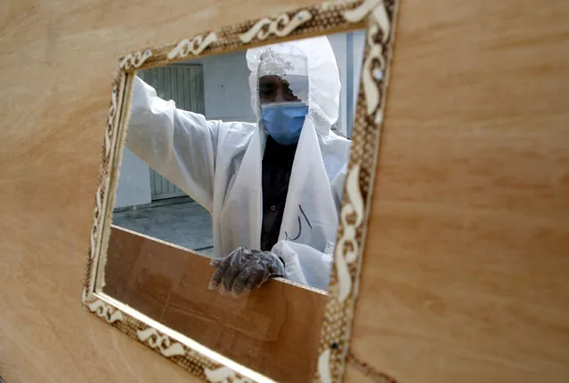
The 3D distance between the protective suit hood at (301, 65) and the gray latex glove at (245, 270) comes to 0.7 m.
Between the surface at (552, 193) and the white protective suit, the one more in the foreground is the surface at (552, 193).
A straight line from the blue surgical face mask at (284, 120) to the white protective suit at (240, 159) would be 0.2 m long.
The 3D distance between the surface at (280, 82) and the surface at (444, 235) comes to 1.0 m.
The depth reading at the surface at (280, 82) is 1.7 m.
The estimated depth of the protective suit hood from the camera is 1.7 m.
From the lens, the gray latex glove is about 1.2 m away.
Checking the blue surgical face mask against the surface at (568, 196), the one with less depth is the surface at (568, 196).
